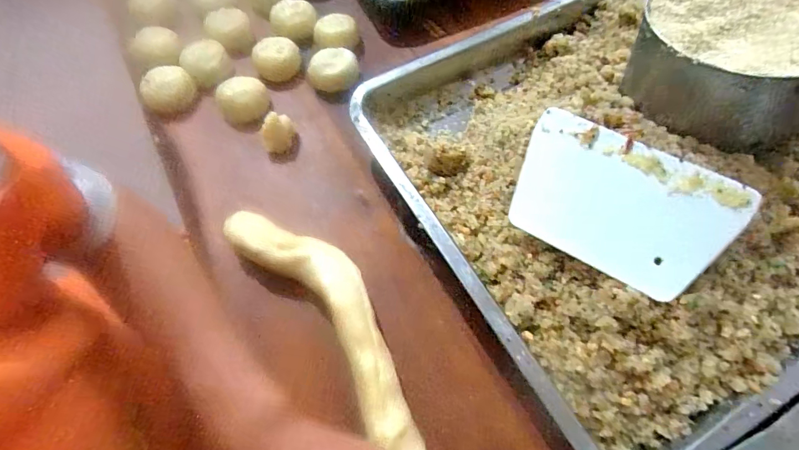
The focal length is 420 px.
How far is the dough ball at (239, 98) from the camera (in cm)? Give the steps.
Opposite edges: (215, 100), (270, 100)
Physical size ≈ 5.9 cm
Size in the image = 270 − 215 = 55 px
Depth = focal length × physical size / size in the image = 420 × 5.9 / 55 = 45.1 cm
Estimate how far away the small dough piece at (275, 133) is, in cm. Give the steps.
Opposite edges: (274, 111), (274, 154)
Physical size ≈ 4.3 cm
Size in the image = 154 − 111 = 43 px
Depth = focal length × physical size / size in the image = 420 × 4.3 / 43 = 42.0 cm
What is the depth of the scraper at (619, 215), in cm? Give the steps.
Opposite edges: (528, 141), (743, 231)
Physical size ≈ 16.6 cm
Size in the image = √((743 − 528)² + (231 − 141)²) = 233 px
Depth = focal length × physical size / size in the image = 420 × 16.6 / 233 = 29.9 cm
